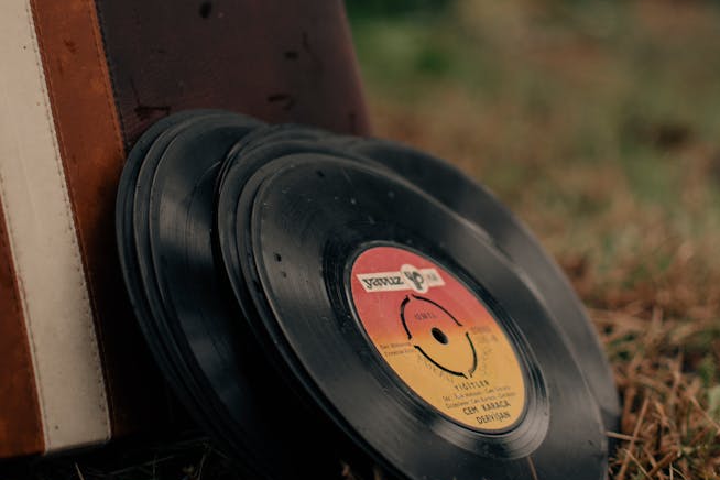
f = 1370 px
Next, the distance between the vinyl record at (218, 326) and the stack of vinyl record at (360, 316). -> 6.0 cm.
